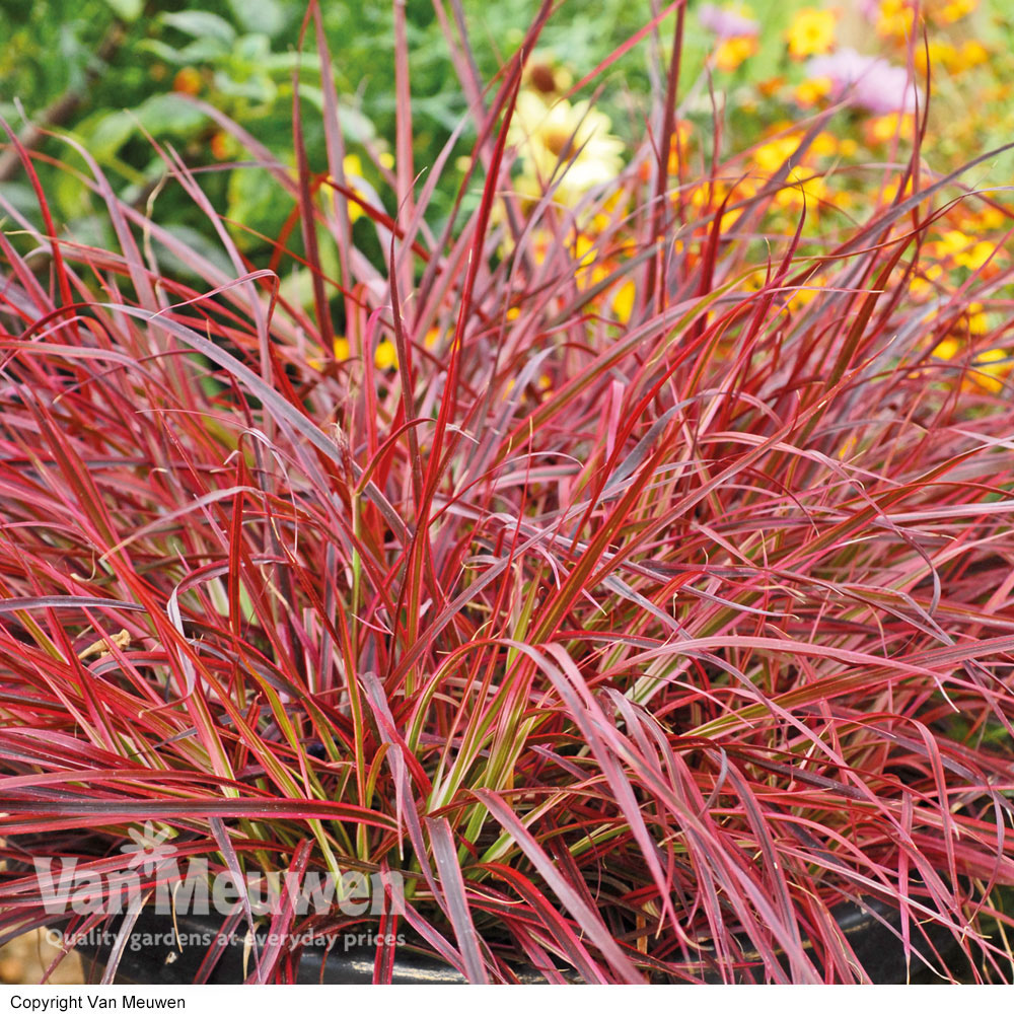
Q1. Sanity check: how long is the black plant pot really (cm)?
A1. 31 cm.

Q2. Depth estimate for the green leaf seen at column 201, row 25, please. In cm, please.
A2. 85 cm.

